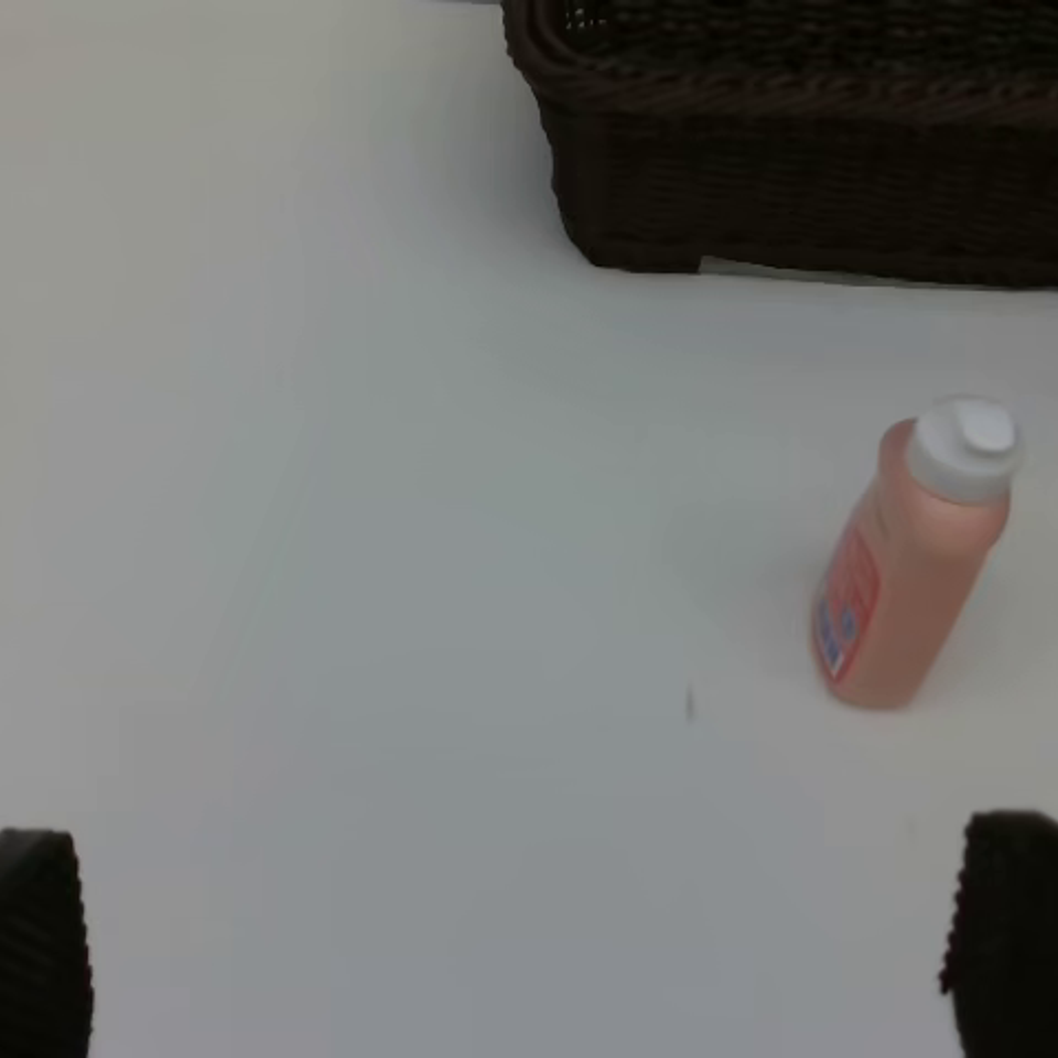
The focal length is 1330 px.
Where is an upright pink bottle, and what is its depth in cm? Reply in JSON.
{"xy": [913, 574], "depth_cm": 35.3}
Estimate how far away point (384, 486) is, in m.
0.465
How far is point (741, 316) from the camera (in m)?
0.521
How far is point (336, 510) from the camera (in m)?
0.458
